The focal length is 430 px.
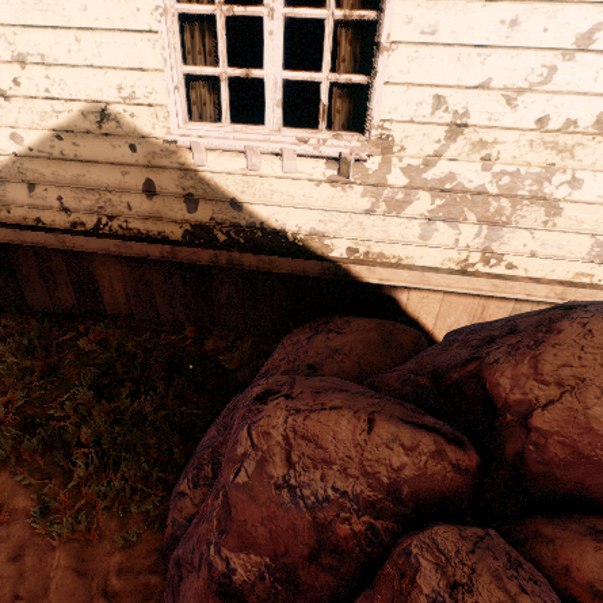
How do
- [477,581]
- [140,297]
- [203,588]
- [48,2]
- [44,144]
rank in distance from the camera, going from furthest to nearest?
[140,297] → [44,144] → [48,2] → [203,588] → [477,581]

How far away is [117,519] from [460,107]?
3360 mm

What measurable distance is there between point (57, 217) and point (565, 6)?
3785 mm

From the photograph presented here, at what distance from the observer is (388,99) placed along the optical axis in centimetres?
279

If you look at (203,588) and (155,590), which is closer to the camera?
(203,588)

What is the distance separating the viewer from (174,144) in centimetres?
314

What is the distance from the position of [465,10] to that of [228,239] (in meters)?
2.13

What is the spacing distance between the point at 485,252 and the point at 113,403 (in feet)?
10.2

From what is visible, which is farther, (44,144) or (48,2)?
(44,144)

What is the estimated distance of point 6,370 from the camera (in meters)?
3.54

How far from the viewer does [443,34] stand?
2556 millimetres

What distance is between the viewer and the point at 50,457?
3.02 metres

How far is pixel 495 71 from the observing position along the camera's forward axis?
263cm

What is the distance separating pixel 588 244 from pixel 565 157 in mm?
685

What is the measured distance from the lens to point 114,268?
156 inches

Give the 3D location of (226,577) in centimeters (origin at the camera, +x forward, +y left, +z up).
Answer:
(153, 27, -100)

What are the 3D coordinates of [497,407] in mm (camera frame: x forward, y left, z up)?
(1566, -701, -380)

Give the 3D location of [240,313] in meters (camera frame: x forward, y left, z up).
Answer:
(4.06, 0.58, -0.12)

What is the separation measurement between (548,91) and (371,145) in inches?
41.3

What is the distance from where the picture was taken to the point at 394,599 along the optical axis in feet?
3.72

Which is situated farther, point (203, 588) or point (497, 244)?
point (497, 244)

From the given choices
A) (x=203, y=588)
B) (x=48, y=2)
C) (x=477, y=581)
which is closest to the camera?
(x=477, y=581)

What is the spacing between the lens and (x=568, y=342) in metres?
1.61
